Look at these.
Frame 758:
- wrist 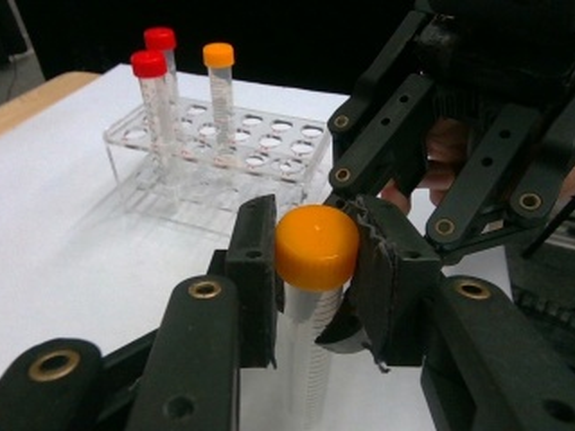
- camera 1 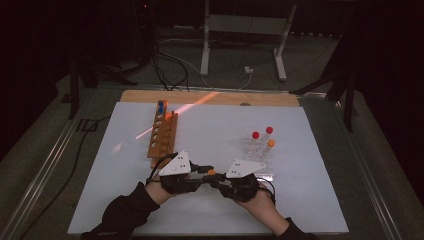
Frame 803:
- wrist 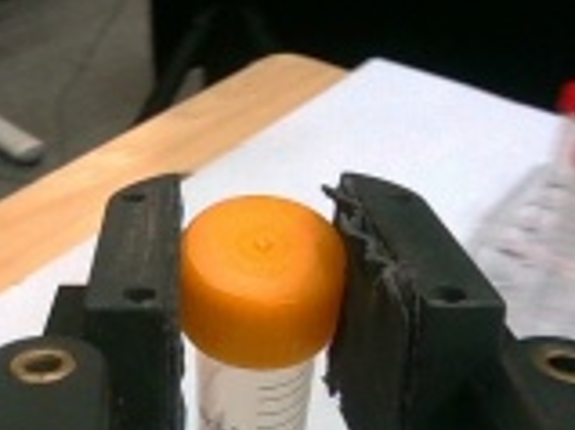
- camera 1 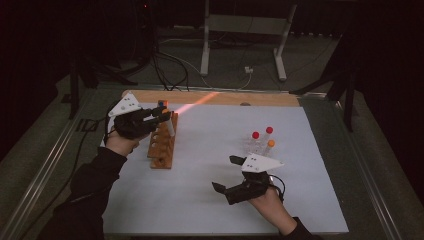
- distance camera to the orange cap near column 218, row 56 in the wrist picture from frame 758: 27 cm.
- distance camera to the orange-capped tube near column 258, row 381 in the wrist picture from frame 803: 9 cm.
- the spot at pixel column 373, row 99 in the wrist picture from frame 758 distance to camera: 14 cm.
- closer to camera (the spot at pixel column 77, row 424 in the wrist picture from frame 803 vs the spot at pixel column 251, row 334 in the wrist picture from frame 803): The spot at pixel column 77, row 424 in the wrist picture from frame 803.
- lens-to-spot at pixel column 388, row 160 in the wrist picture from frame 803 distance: 57 cm.
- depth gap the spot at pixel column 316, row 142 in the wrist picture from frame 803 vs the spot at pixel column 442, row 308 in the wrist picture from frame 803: 51 cm.
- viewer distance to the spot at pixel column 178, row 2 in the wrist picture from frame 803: 158 cm.
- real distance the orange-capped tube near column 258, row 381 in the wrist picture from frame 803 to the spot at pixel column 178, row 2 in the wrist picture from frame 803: 157 cm.
